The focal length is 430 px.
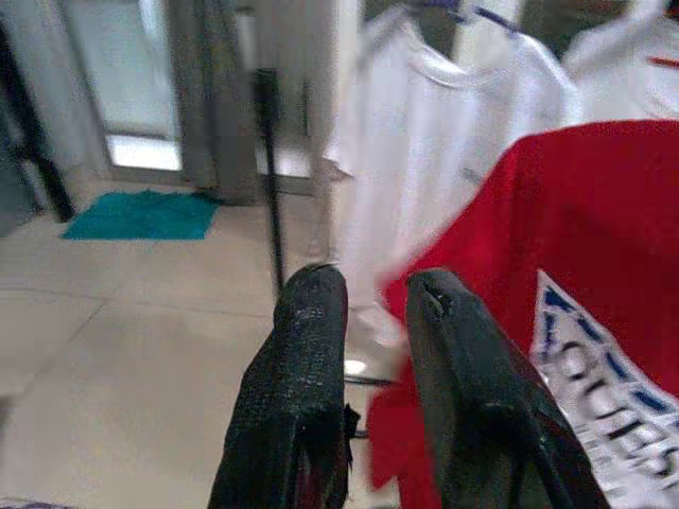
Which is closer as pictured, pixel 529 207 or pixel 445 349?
pixel 445 349

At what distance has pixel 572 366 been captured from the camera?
0.331 metres

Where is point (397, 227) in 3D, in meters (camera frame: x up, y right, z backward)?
(0.041, 0.084, -0.666)

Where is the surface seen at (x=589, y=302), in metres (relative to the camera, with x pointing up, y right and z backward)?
(-0.035, 0.178, -0.308)

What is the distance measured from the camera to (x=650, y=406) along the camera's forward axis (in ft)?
0.944

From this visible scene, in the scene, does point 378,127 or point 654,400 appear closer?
point 654,400

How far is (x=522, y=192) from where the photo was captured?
340mm

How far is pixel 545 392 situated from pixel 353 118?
0.643 m

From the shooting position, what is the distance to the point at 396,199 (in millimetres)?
654

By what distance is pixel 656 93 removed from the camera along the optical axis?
1.757 feet

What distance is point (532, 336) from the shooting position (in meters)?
0.355

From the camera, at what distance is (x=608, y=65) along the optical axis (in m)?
0.560

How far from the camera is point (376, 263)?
0.737 m

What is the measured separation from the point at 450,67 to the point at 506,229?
265mm

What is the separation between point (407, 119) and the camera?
1.943ft

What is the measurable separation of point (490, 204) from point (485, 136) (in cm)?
18.3

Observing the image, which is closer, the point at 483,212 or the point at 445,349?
the point at 445,349

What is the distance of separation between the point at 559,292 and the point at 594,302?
0.027 metres

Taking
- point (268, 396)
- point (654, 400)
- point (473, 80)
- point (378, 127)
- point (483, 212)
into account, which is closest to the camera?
point (268, 396)

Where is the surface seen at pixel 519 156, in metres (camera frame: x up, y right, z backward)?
(0.077, 0.139, -0.337)

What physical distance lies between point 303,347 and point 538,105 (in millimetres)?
470

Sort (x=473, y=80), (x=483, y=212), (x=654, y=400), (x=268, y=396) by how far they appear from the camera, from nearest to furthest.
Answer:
(x=268, y=396), (x=654, y=400), (x=483, y=212), (x=473, y=80)

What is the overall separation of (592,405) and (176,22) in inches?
54.35
